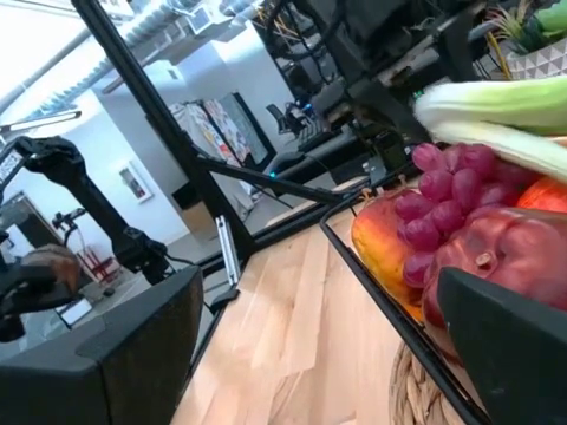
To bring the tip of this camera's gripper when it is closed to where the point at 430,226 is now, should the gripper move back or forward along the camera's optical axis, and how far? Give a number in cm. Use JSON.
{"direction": "forward", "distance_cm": 10.8}

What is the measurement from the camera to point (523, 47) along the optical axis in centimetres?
54.3

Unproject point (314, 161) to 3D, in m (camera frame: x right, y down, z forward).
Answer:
(0.089, -0.146, 1.087)

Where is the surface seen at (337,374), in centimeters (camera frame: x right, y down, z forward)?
(5.2, 15.6, 36.3)

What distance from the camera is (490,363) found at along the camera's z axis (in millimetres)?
83

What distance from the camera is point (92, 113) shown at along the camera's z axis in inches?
216.91

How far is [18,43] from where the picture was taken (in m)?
4.646

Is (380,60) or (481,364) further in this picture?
(380,60)

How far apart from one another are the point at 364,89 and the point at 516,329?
285 millimetres

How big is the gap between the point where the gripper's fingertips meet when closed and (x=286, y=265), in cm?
56.9

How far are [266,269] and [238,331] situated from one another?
0.167m

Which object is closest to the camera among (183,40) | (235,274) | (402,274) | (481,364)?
(481,364)

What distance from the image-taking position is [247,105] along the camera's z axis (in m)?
5.838

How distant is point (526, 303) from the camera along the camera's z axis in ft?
0.256

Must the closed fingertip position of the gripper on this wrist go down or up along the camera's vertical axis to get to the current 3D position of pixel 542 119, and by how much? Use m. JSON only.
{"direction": "up", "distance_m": 0.065}

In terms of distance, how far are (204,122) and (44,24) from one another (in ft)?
7.405

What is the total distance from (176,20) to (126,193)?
8.485ft

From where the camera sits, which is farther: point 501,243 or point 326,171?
point 326,171

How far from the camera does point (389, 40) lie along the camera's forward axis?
1.071ft

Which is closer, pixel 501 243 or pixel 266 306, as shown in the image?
pixel 501 243

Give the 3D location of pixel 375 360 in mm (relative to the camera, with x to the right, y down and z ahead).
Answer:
(86, 138, 352)

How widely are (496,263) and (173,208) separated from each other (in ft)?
19.973

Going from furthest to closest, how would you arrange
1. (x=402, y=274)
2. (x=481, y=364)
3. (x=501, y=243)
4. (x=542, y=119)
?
(x=402, y=274) → (x=542, y=119) → (x=501, y=243) → (x=481, y=364)

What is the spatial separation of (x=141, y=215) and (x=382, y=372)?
235.20 inches

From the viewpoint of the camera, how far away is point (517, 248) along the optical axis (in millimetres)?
107

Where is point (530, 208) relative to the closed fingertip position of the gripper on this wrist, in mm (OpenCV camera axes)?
(111, -21, 78)

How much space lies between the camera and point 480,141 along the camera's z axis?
0.717 feet
